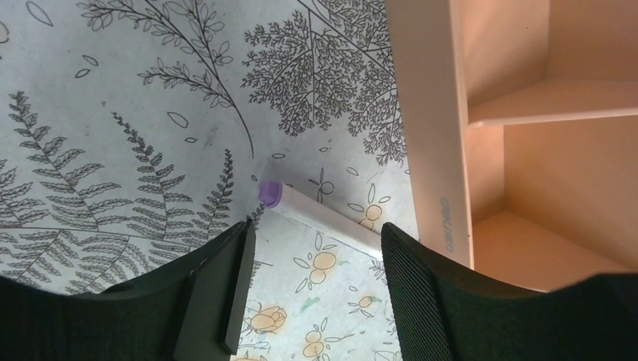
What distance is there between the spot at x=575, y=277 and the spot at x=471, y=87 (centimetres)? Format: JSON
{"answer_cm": 9.8}

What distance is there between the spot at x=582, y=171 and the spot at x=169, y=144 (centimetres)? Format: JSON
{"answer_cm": 17.9}

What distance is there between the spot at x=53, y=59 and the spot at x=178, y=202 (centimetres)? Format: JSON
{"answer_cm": 6.6}

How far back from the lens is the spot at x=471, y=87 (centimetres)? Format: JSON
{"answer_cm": 13.7}

